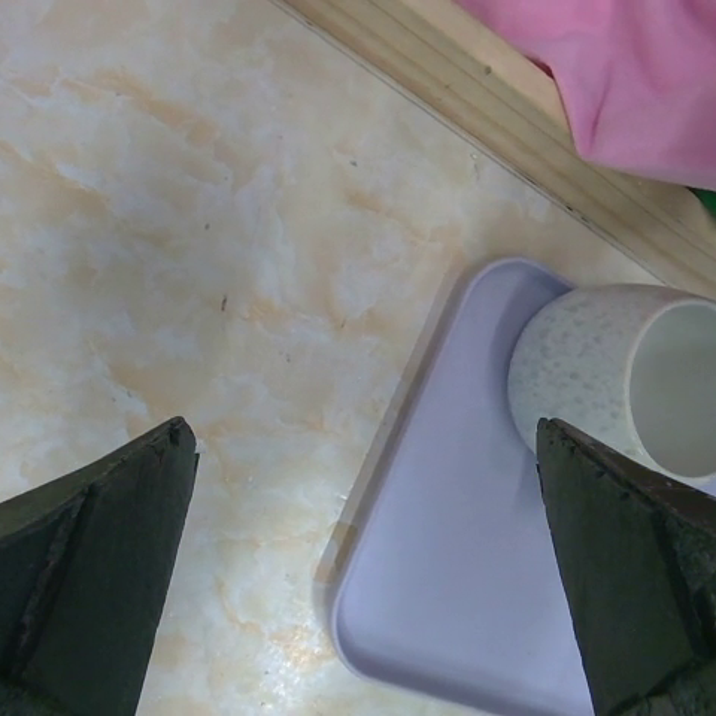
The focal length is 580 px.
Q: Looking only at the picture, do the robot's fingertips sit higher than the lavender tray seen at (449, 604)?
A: yes
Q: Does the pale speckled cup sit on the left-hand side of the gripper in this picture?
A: no
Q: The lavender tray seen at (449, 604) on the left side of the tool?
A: no
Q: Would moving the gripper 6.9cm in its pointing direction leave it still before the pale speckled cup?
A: yes
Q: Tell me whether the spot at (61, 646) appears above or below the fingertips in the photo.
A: below
